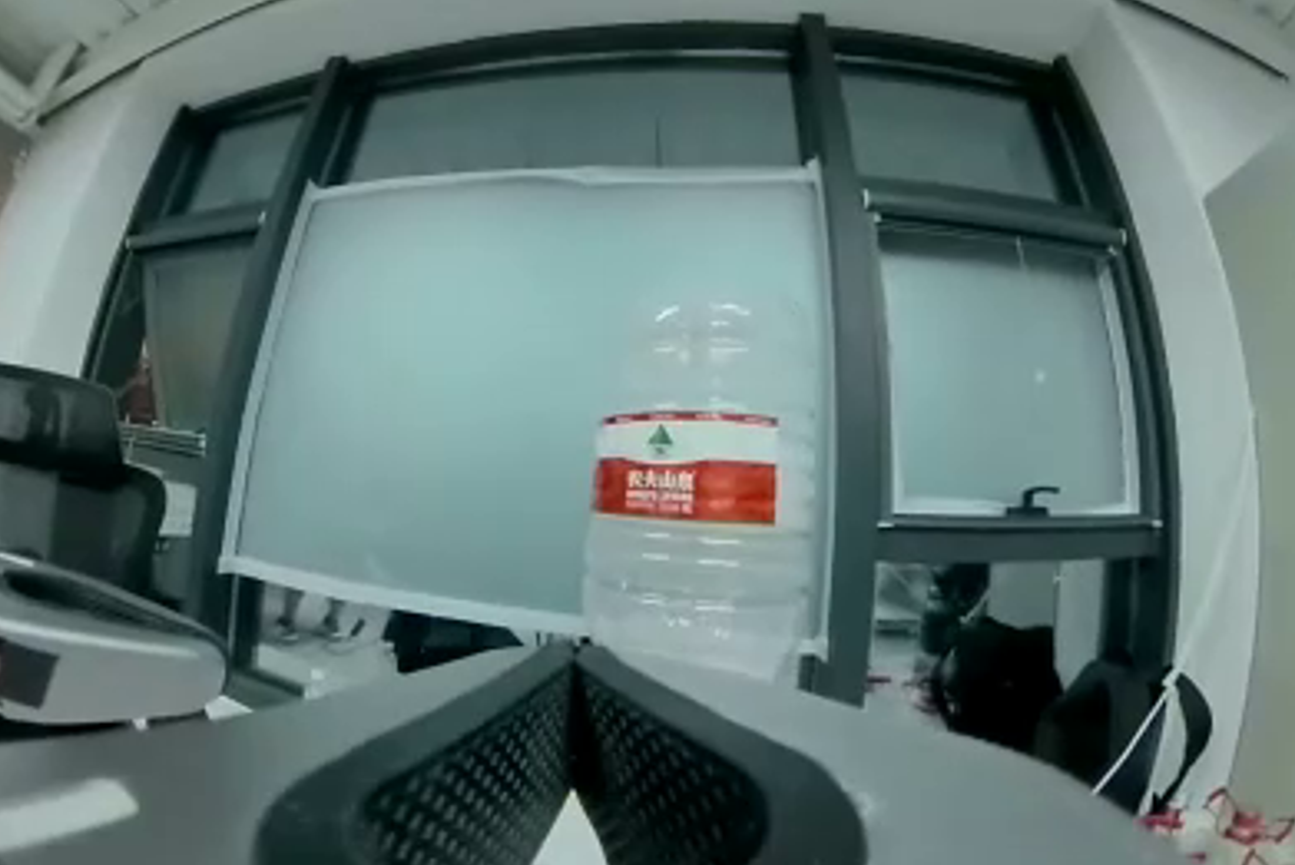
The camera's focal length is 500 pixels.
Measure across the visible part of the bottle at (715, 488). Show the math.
Real span ~ 21.0 cm
Endpoints: (595, 480), (813, 495)
Span in pixels = sqrt((813 - 595)**2 + (495 - 480)**2) = 219 px
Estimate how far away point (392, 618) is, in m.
1.234
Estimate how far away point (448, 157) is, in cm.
151.0
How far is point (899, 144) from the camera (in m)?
1.257
